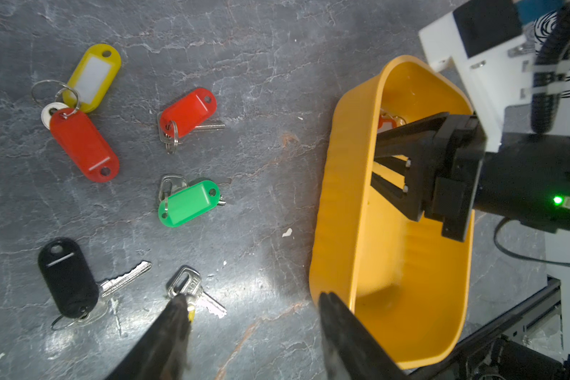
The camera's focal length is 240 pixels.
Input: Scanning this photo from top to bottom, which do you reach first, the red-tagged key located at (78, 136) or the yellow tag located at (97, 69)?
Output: the yellow tag
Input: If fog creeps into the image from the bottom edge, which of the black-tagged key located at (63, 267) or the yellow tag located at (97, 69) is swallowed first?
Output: the black-tagged key
